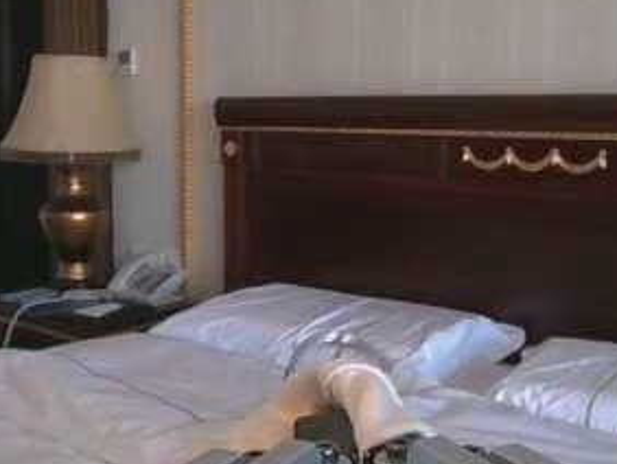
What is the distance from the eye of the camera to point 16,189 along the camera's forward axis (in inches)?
149.75

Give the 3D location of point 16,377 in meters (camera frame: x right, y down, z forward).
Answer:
(-0.570, 0.284, 1.676)

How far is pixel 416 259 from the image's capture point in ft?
7.19

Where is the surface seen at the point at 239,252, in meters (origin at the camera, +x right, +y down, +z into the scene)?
(-0.202, 0.061, 2.528)

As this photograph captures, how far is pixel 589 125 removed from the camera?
1882mm

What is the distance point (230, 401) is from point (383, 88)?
1.06 metres

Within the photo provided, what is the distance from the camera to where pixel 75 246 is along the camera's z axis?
272.0 centimetres

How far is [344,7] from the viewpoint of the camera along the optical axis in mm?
2305

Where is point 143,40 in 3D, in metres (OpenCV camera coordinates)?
(-0.538, -0.624, 2.800)

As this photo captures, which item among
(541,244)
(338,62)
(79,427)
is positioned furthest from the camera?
(338,62)

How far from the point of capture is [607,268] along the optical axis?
190.0 cm

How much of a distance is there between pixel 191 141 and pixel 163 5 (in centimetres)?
44.5

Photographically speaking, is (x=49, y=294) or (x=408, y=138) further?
(x=49, y=294)

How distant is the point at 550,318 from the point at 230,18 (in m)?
1.28

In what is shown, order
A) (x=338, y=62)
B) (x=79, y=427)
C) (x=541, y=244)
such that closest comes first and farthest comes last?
1. (x=79, y=427)
2. (x=541, y=244)
3. (x=338, y=62)

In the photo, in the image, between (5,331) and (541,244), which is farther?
(5,331)

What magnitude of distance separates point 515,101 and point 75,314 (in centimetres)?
130.3

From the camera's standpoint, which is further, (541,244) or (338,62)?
(338,62)

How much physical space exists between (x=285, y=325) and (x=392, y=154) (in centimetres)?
52.6

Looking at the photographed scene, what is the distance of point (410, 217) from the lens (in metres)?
2.19

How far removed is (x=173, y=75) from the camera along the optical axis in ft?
8.96

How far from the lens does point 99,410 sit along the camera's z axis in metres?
1.48

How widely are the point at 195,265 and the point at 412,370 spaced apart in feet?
3.73
